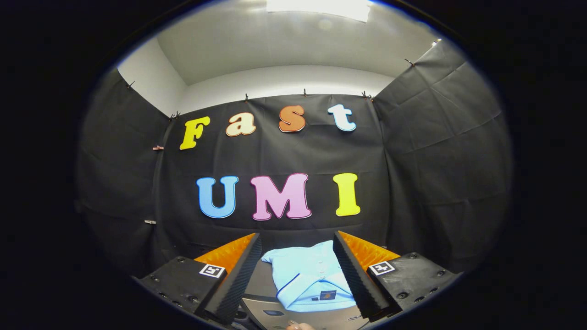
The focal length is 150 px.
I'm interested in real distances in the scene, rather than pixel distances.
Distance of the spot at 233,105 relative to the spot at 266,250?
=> ~1305 millimetres
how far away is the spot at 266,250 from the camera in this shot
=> ~768 millimetres
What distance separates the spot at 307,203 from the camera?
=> ~859 millimetres
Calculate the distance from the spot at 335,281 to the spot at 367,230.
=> ~640 millimetres
